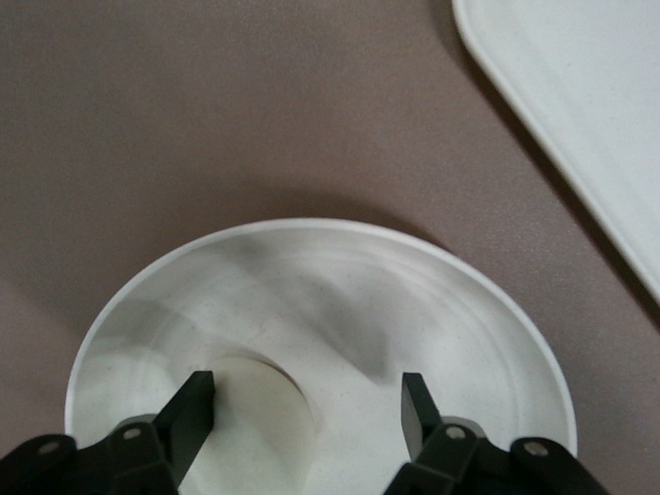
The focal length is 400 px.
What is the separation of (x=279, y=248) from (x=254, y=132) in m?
0.043

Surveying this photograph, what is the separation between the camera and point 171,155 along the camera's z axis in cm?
15.0

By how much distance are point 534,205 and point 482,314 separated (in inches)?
1.77

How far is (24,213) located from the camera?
6.28 inches

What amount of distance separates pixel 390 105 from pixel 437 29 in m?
0.029

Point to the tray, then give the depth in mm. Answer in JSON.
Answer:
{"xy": [578, 103], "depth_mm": 132}

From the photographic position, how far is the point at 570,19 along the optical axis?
126 mm

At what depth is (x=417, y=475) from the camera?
8.7 centimetres

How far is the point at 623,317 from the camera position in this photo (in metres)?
0.157

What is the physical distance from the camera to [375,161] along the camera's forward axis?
14.7 centimetres

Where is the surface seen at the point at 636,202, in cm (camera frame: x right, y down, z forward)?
(10.8, -1.8, 14.1)

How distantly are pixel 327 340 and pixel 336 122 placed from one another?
0.278 ft

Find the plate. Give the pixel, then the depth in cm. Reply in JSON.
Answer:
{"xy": [331, 309], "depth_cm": 15.9}

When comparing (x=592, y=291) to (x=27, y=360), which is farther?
(x=27, y=360)

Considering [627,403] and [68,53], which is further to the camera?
[627,403]

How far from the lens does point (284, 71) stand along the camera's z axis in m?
0.140

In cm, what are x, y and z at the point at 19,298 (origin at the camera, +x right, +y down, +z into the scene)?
(-13.5, 2.0, 17.0)

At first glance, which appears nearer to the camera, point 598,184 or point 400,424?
point 598,184

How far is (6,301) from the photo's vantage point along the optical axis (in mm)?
170
